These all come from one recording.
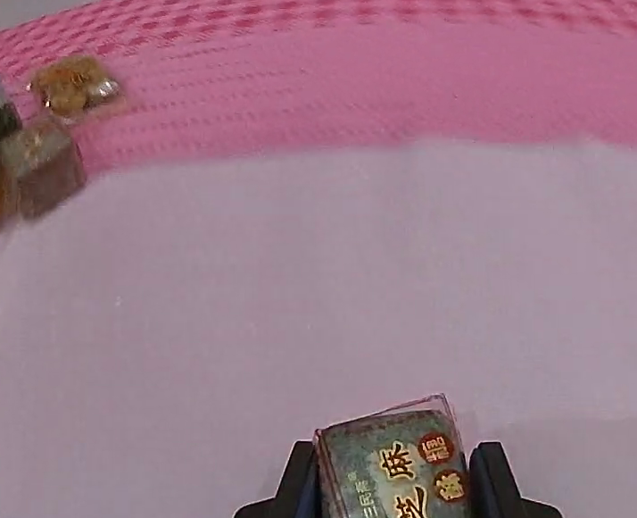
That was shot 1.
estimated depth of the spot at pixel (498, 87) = 24 cm
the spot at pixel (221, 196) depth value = 20 cm
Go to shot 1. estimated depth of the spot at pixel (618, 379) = 13 cm
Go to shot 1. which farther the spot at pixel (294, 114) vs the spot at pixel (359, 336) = the spot at pixel (294, 114)
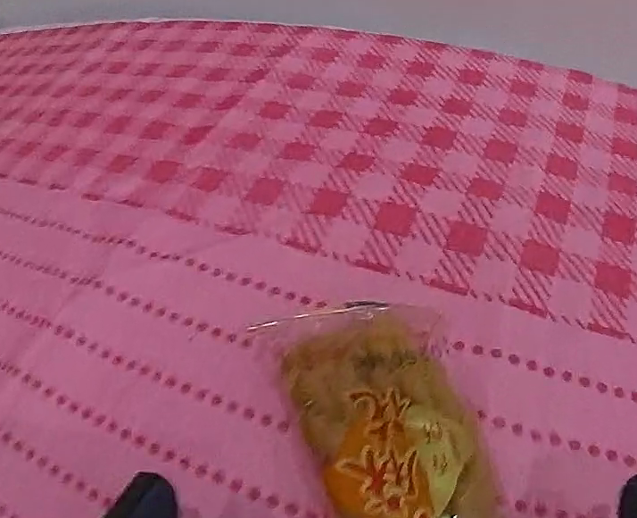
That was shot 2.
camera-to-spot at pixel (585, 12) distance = 23 cm
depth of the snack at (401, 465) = 11 cm
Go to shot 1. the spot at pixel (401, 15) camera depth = 31 cm
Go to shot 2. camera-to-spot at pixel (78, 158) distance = 24 cm
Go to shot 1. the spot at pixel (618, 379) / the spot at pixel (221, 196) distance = 15 cm
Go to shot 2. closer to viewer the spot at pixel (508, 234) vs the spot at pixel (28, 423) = the spot at pixel (28, 423)
